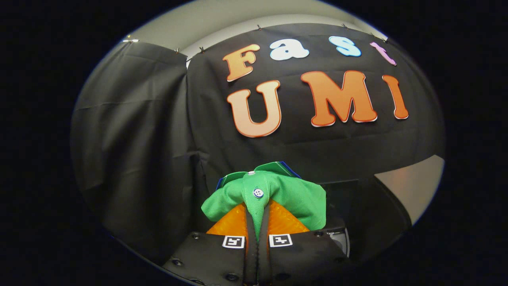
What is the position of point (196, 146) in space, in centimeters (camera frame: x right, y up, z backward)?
(-42.1, 1.8, -82.9)

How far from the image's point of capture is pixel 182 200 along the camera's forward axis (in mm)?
677

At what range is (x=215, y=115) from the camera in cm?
83.2

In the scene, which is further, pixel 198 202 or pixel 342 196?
pixel 198 202

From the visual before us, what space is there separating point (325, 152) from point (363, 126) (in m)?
0.27

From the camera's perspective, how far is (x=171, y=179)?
66.0cm

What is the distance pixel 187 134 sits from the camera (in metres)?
0.78

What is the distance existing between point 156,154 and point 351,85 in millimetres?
1173

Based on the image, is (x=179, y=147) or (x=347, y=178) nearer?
(x=347, y=178)

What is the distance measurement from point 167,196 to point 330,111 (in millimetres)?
1070

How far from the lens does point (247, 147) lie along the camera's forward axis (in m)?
0.78

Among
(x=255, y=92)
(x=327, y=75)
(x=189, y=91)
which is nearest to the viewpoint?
(x=327, y=75)

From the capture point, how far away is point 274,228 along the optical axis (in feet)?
0.28

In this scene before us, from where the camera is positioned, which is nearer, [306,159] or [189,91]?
[306,159]

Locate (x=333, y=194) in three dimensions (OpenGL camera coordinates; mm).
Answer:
(432, -306, -612)

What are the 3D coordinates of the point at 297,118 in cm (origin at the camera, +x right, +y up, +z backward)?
(20.2, 17.4, -62.7)

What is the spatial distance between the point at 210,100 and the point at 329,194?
1036 millimetres

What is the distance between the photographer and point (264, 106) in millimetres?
686

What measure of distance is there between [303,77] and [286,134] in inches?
14.70

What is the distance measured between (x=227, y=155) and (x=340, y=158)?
690 millimetres

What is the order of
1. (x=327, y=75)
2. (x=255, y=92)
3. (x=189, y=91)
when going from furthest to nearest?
(x=189, y=91) > (x=255, y=92) > (x=327, y=75)

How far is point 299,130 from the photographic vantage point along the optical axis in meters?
0.64

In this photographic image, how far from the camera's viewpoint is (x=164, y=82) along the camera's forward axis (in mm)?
643
